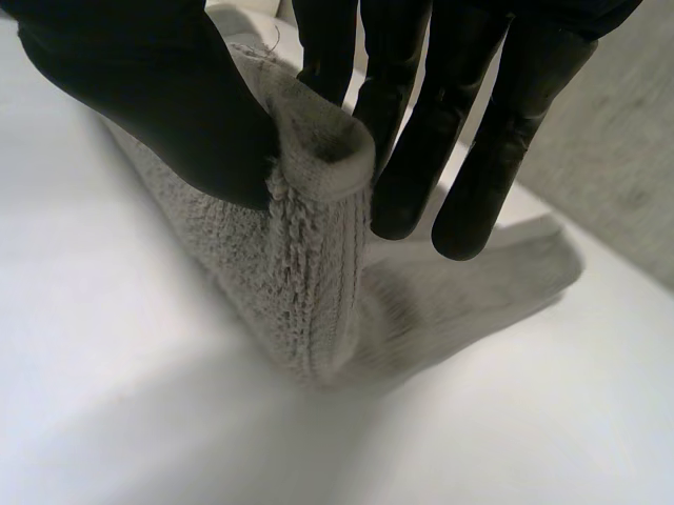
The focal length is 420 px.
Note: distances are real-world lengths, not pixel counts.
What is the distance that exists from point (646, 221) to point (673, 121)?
126 millimetres

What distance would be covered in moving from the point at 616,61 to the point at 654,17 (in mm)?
55

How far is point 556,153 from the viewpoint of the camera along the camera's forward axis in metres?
0.60

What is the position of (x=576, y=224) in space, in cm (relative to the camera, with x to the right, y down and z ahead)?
(35.2, -3.5, 59.7)

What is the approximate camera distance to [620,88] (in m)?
0.54

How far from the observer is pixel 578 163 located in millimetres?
583

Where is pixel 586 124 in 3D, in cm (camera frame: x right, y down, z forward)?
(35.0, -17.2, 56.9)

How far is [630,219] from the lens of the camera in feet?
1.82

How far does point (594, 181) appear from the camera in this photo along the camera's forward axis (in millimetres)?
574

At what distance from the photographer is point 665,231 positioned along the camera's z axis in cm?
53.2

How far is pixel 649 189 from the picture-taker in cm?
53.5

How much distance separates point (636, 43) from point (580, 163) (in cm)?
15.5

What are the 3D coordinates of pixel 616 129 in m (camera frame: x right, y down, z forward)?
(0.376, -0.159, 0.546)

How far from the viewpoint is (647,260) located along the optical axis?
55.0 centimetres

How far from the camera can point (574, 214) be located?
0.60m

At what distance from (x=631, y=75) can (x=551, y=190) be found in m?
0.17
